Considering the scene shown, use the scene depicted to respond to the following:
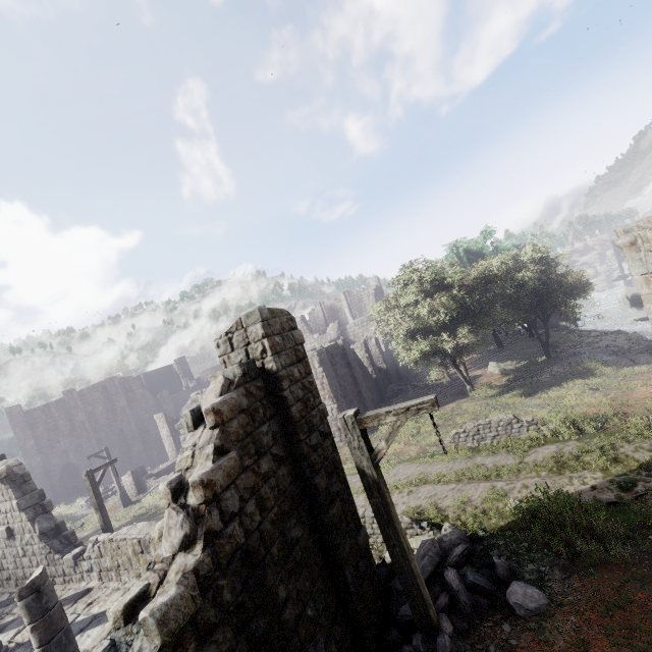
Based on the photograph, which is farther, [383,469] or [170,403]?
[170,403]

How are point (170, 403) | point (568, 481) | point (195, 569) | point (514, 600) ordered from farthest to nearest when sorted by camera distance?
point (170, 403) → point (568, 481) → point (514, 600) → point (195, 569)

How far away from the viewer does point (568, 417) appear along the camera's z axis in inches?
460

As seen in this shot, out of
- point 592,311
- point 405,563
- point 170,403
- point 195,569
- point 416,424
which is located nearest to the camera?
point 195,569

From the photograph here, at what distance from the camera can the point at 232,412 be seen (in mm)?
5375

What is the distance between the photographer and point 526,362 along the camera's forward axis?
78.7 ft

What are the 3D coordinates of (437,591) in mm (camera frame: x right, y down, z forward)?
(2359, 5613, 6895)

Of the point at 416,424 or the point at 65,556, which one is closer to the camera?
the point at 65,556

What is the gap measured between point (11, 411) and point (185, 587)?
46013mm

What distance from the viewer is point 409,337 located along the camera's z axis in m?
18.8

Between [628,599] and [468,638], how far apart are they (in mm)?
2782

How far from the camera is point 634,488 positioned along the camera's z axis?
7832mm

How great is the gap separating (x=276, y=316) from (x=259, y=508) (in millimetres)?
3609

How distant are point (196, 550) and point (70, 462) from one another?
4518cm

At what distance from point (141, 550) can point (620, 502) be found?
487 inches

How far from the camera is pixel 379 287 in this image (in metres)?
47.2

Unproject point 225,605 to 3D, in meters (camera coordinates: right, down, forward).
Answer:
(-1.26, 3.52, 4.10)

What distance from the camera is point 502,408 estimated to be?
636 inches

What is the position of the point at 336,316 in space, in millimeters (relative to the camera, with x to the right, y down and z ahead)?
(1650, -1493, 50281)

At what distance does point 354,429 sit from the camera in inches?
199

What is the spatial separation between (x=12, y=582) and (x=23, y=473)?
171 inches

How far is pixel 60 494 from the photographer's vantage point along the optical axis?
36.3 meters

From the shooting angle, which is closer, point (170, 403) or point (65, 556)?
point (65, 556)
